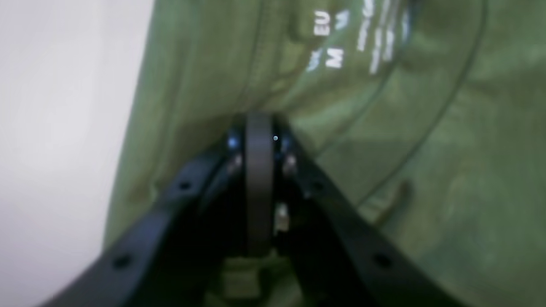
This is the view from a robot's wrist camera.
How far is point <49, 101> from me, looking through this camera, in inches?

Depth: 4.3in.

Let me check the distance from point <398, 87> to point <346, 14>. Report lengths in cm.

roughly 3.3cm

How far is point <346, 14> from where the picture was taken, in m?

Point <346, 14> sits about 0.125m away.

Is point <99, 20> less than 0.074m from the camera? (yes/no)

no

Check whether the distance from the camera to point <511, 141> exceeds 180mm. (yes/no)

no

